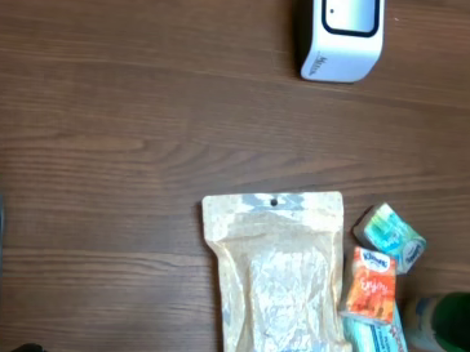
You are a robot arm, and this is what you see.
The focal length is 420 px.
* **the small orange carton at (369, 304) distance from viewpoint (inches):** 17
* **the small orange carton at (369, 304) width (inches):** 2
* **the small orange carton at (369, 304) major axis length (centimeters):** 8
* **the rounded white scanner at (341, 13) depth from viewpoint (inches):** 18
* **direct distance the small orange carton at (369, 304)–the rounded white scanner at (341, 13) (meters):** 0.32
